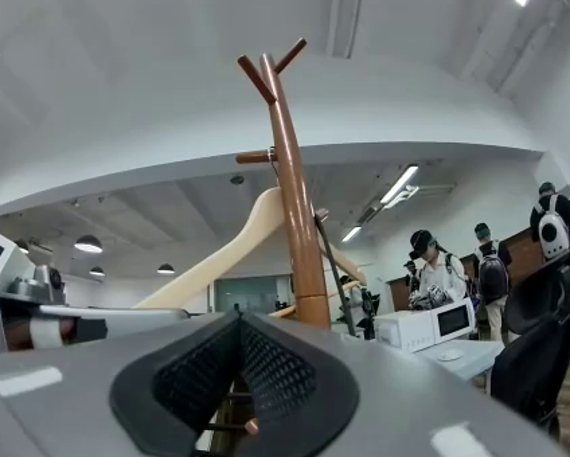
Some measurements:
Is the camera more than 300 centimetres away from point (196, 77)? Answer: No.
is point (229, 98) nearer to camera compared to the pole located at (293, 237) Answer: No.
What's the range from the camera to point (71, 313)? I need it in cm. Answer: 6.9 centimetres.
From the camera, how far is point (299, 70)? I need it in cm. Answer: 162.9 centimetres.
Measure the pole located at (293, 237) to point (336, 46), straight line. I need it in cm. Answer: 235.7 centimetres.
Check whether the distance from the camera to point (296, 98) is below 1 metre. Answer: No.
